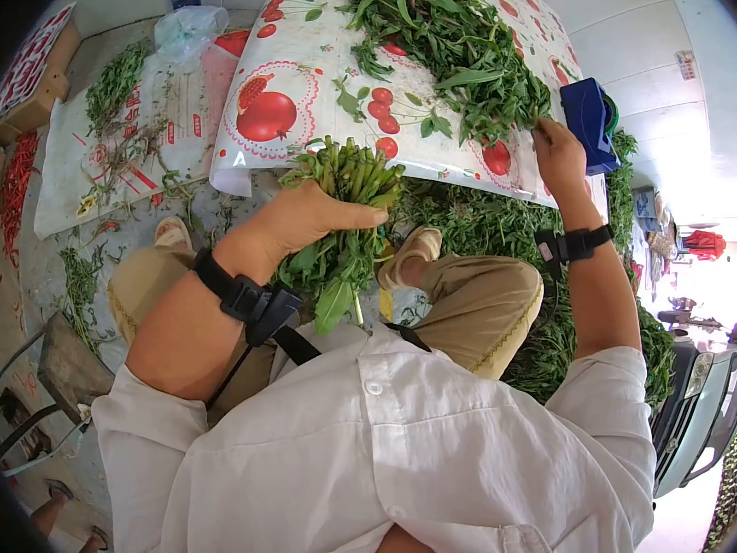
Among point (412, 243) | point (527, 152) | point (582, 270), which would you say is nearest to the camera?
point (582, 270)

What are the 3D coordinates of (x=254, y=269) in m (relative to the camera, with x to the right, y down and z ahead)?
(-0.095, -0.006, 0.221)

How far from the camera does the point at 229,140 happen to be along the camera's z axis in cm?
22.5

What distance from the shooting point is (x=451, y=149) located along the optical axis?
307 mm

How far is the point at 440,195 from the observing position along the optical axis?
33.48 inches

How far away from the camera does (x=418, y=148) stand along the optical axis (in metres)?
0.290

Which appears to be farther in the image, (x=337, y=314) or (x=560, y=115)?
(x=560, y=115)

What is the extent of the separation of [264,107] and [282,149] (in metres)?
0.053

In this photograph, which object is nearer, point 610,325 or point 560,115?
point 610,325

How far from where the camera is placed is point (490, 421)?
172mm

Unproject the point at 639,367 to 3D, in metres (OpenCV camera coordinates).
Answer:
(0.295, 0.101, 0.187)

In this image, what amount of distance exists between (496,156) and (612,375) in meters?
0.311

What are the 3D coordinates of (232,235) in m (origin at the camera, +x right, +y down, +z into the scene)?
(-0.114, -0.034, 0.214)

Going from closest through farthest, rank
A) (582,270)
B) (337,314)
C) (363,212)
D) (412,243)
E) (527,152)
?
(363,212), (337,314), (582,270), (527,152), (412,243)

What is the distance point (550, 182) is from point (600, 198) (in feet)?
1.224

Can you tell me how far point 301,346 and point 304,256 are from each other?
174 mm

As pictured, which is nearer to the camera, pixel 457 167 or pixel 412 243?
pixel 457 167

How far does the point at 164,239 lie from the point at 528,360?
103.7 centimetres

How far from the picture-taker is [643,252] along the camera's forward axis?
2.261 m

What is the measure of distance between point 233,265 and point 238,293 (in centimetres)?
2.4

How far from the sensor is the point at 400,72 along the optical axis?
280mm

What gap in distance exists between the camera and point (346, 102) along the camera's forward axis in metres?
0.260

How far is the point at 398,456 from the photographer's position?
16.0cm
